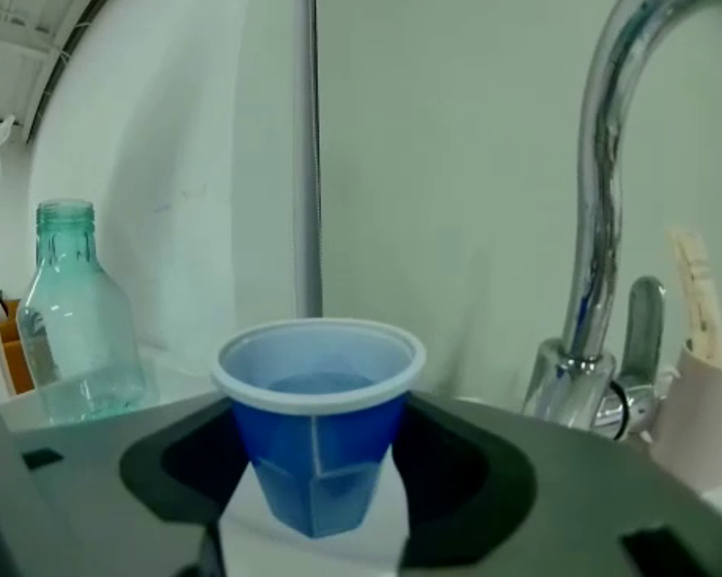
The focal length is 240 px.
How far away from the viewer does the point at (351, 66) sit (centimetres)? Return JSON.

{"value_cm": 27.9}

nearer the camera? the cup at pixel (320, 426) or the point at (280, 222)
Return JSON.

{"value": "cup at pixel (320, 426)"}

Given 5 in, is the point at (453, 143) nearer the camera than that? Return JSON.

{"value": false}

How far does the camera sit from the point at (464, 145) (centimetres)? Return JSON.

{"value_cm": 27.1}

